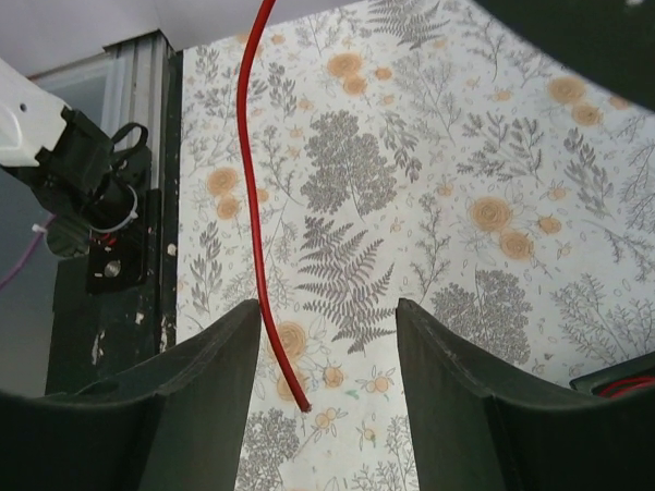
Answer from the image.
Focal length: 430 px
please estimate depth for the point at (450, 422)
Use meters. 0.082 meters
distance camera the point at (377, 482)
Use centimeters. 34.2 centimeters
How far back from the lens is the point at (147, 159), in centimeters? 55.1 centimeters
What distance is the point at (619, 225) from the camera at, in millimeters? 396 millimeters
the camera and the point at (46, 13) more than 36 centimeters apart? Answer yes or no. Yes
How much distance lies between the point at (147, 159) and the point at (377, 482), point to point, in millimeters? 458 millimeters
